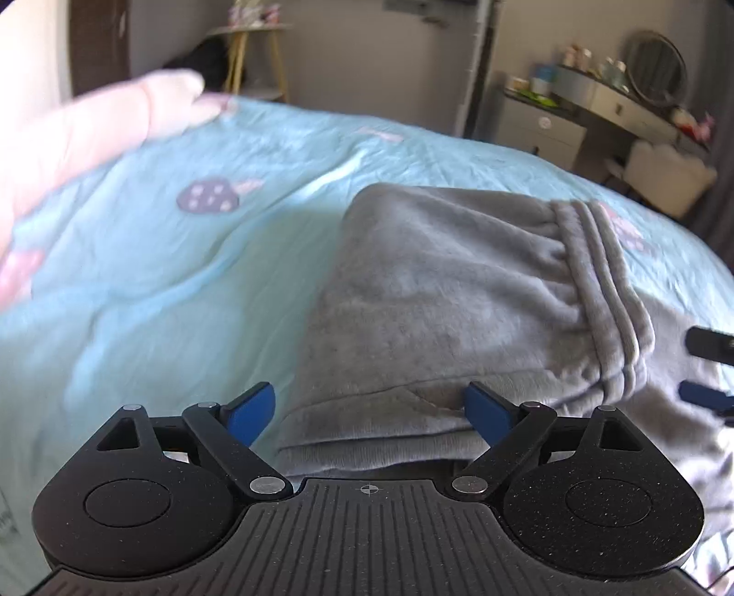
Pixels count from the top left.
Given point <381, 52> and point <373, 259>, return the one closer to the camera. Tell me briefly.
point <373, 259>
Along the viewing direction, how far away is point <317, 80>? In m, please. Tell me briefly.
I'd say 1.599 metres.
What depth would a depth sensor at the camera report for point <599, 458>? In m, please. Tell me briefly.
The camera is 0.061 metres from point <599, 458>.
